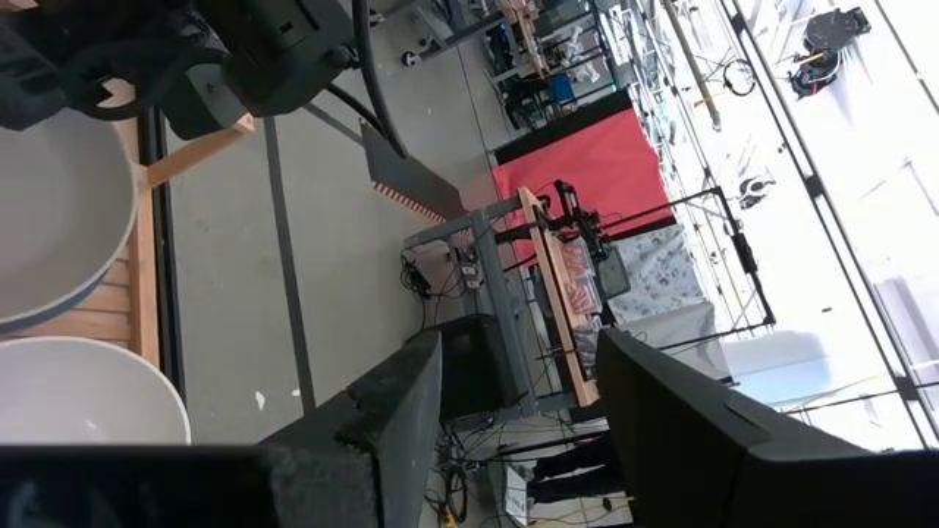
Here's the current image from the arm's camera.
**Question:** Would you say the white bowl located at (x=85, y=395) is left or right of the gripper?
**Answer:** left

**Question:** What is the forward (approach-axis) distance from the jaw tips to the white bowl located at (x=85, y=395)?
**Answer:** about 16.5 cm

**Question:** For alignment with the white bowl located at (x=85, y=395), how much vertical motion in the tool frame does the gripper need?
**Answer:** down: 13.3 cm

